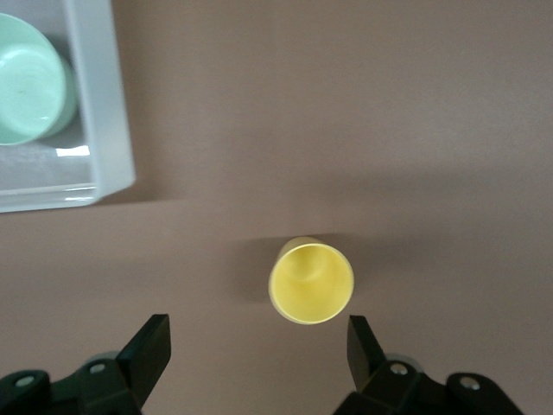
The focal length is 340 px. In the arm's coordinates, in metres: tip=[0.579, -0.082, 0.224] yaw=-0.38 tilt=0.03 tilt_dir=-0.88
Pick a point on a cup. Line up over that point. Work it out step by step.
Cup: pixel (312, 274)
Where the gripper would land: (266, 245)
Gap right in the image ≈ 0.052 m
Gap up in the image ≈ -0.034 m
Image right, in the arm's axes = (cos(yaw), sin(yaw)) = (cos(-0.38), sin(-0.38)) = (0.929, -0.371)
Image up, in the arm's axes = (-sin(yaw), cos(yaw)) = (0.371, 0.929)
Move = gap right · image right + gap up · image up = 0.052 · (0.929, -0.371) + (-0.034) · (0.371, 0.929) = (0.036, -0.051) m
Target = tip + move = (0.579, -0.082) + (0.036, -0.051) = (0.615, -0.133) m
Length of the move = √(0.036² + (-0.051)²) = 0.062 m
Lined up before the move (within 0.02 m)? 0.062 ≥ 0.02, so no
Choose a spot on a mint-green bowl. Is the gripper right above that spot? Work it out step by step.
Mint-green bowl: pixel (37, 79)
Where the gripper would land: (266, 245)
Gap right in the image ≈ -0.243 m
Gap up in the image ≈ 0.190 m
Image right, in the arm's axes = (cos(yaw), sin(yaw)) = (cos(-0.38), sin(-0.38)) = (0.929, -0.371)
Image up, in the arm's axes = (-sin(yaw), cos(yaw)) = (0.371, 0.929)
Move = gap right · image right + gap up · image up = -0.243 · (0.929, -0.371) + 0.190 · (0.371, 0.929) = (-0.155, 0.267) m
Target = tip + move = (0.579, -0.082) + (-0.155, 0.267) = (0.424, 0.185) m
Length of the move = √((-0.155)² + 0.267²) = 0.309 m
Lined up (within 0.02 m)? 0.309 ≥ 0.02, so no
